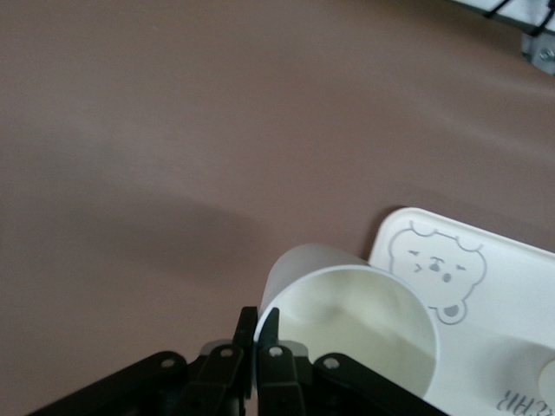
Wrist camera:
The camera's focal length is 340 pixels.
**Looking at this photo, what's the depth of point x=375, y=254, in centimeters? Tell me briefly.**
The distance between the lens and point x=375, y=254 is 34.2cm.

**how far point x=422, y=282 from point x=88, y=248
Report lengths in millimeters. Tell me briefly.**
Straight-line distance, point x=422, y=282 to point x=88, y=248: 350mm.

